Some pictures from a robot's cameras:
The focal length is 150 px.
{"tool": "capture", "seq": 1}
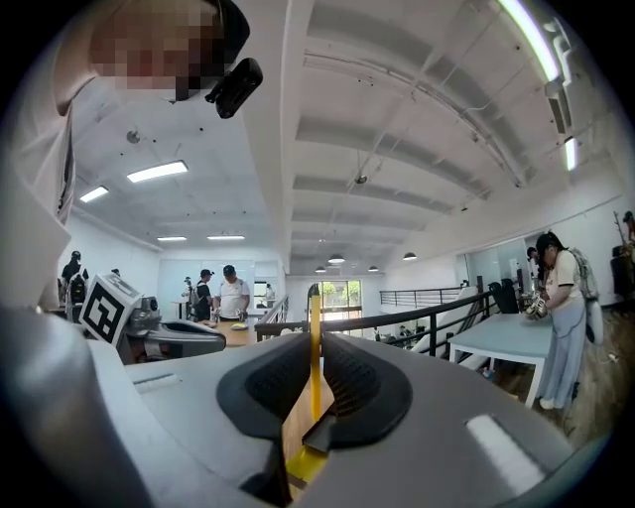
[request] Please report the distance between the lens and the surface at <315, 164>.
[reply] about 9.2 ft
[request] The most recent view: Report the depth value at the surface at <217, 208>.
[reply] about 12.9 ft
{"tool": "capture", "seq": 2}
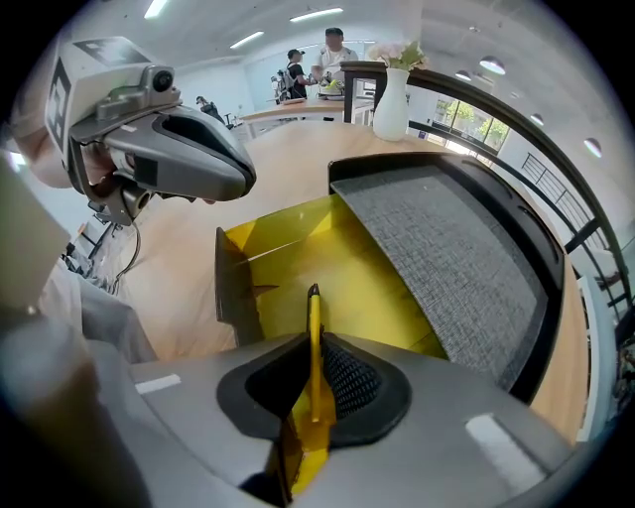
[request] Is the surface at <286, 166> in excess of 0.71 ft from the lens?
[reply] yes
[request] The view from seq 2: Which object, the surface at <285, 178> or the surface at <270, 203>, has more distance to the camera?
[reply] the surface at <285, 178>
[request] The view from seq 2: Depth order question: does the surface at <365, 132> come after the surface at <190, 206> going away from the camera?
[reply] yes
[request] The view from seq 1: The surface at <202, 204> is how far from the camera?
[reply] about 11.8 ft
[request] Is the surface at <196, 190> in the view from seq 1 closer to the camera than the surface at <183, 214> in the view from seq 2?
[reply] no
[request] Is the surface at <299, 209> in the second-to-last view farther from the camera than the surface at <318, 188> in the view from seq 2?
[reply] yes
